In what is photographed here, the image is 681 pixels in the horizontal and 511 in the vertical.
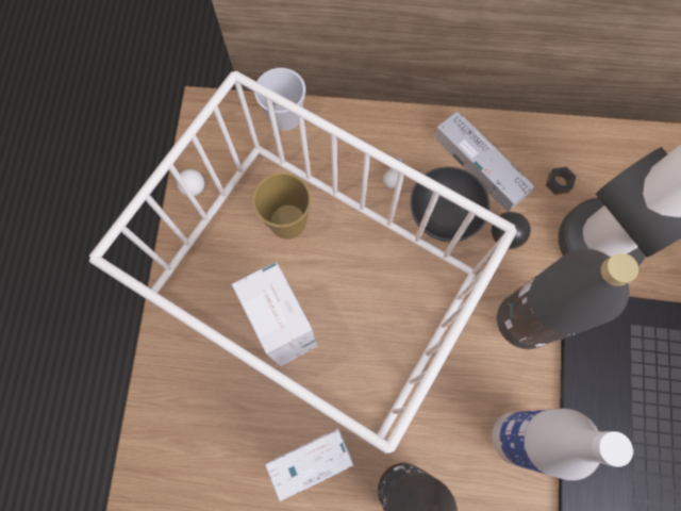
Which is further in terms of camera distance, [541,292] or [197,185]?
[197,185]

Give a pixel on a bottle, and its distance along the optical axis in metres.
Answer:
(558, 443), 0.601 metres

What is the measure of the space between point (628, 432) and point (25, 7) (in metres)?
2.02

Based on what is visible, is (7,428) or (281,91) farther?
(7,428)

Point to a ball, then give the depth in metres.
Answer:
[192, 181], 0.881 metres

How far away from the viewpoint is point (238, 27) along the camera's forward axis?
1.20 metres

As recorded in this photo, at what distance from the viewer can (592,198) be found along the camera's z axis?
2.890ft

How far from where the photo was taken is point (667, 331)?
0.84 metres

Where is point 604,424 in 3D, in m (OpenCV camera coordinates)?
(0.378, 0.241, 0.805)

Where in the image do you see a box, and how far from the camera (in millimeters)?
[309, 464], 641 millimeters

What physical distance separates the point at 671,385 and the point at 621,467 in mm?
142

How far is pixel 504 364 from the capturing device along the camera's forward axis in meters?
0.84

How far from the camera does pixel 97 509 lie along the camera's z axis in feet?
4.55

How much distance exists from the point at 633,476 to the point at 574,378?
0.490 feet

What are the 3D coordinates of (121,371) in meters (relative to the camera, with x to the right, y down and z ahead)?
(-0.574, 0.303, 1.479)

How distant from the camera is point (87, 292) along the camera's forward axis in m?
1.54

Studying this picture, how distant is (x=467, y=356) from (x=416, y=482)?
276 mm

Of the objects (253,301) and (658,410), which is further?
(658,410)

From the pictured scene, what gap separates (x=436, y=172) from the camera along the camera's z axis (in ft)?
2.92

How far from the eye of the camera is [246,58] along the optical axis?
1303mm
